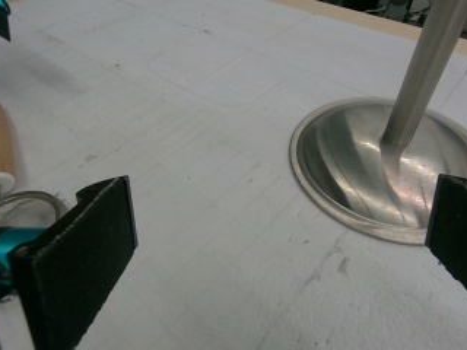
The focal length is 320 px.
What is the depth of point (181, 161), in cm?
24.2
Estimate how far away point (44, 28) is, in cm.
41.8
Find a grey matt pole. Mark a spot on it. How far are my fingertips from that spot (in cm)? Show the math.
Where the fingertips would meet: pixel (271, 193), depth ≈ 11.2 cm
Grey matt pole: pixel (415, 88), depth ≈ 18.9 cm
Ahead = object depth - fingertip depth = 18.9 - 11.2 = 7.7 cm
Right of the fingertips ≈ 9.2 cm
Down from the fingertips ≈ -5.8 cm
Straight-line distance = √(ahead² + right² + down²) = √(7.7² + 9.2² + (-5.8)²) = 13.3 cm
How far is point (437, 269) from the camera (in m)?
0.175
